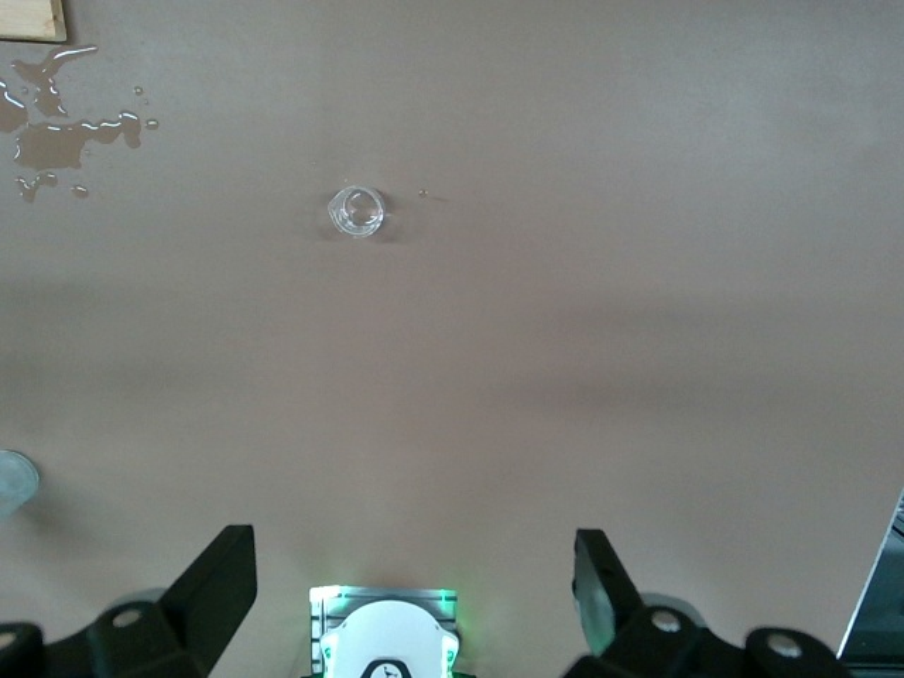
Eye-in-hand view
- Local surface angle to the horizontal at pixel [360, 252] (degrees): 0°
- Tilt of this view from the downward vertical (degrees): 18°
